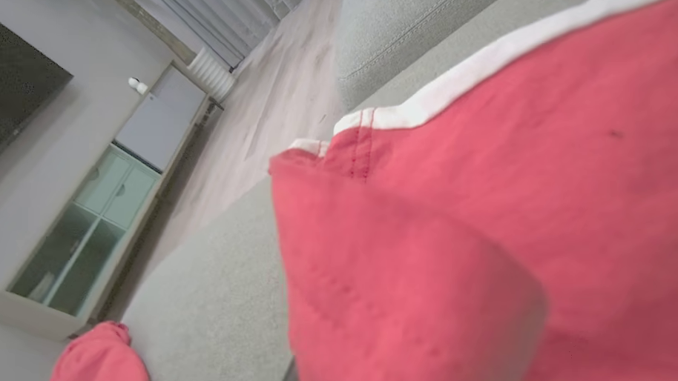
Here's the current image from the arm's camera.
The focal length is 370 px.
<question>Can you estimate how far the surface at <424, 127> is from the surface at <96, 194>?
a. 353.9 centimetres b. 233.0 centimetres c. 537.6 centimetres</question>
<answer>b</answer>
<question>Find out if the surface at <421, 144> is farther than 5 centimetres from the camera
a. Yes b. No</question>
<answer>a</answer>
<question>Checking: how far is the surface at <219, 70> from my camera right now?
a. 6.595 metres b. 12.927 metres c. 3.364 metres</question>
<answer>c</answer>
